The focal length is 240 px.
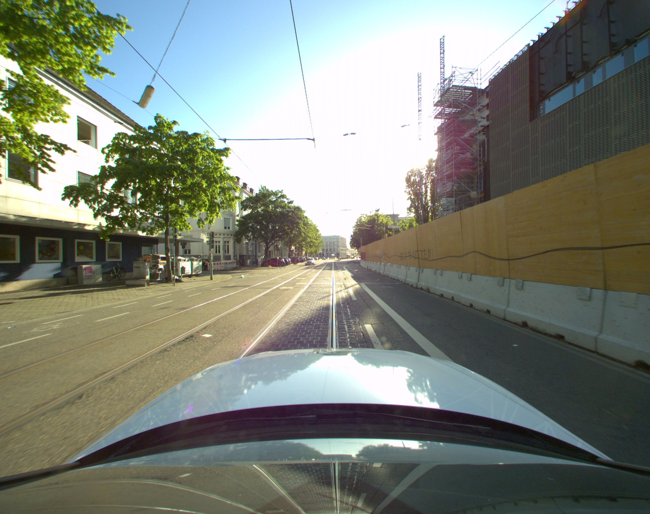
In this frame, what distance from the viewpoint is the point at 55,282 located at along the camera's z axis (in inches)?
518

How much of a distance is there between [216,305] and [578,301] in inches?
344

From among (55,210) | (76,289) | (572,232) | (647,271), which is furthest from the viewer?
(55,210)

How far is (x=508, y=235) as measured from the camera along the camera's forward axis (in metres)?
5.88

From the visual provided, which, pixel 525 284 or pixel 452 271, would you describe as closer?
pixel 525 284

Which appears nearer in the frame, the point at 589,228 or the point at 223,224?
the point at 589,228

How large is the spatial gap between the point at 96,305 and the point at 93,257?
9.66m

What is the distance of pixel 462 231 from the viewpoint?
7913 millimetres

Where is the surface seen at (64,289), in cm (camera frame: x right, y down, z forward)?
(-1286, 161, 1178)

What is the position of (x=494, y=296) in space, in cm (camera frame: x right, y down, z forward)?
(432, 104, 635)

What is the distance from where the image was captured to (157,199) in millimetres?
12864

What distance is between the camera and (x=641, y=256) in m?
3.40

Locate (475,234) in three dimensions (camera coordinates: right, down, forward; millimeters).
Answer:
(4311, -608, 7177)

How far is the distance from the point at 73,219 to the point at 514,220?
68.7 feet

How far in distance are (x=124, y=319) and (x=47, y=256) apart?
11948 millimetres

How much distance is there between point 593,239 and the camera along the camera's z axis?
13.1 feet

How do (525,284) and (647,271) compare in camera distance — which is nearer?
(647,271)

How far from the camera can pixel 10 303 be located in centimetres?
843

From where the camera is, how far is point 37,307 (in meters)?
8.08

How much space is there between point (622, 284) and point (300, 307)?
6506mm

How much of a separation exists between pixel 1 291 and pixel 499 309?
19740mm

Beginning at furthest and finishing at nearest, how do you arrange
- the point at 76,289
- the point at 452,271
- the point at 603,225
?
1. the point at 76,289
2. the point at 452,271
3. the point at 603,225

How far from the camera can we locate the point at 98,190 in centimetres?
1142
